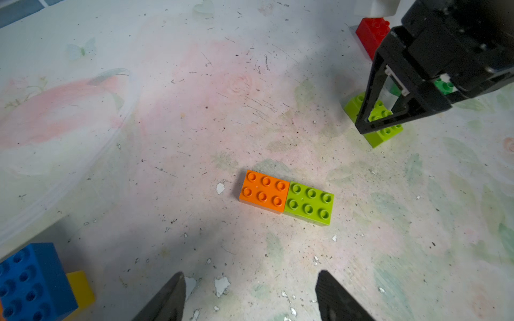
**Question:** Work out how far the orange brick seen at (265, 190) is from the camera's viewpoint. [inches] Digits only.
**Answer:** 7.4

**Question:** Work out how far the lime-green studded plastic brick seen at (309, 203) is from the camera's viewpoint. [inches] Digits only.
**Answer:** 7.2

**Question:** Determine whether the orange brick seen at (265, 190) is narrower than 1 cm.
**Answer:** Nope.

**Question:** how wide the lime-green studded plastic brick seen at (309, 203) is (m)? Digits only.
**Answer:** 0.030

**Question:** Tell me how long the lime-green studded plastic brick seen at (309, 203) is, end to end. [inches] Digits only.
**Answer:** 1.8

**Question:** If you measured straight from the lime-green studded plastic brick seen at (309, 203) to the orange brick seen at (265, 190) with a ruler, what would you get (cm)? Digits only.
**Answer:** 4.7

